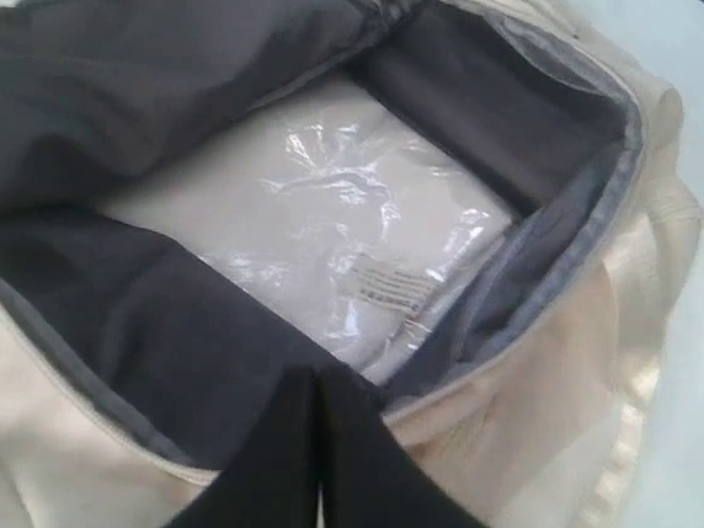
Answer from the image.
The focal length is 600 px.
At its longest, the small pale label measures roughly 4.6 centimeters.
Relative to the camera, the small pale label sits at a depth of 34.1 centimeters.
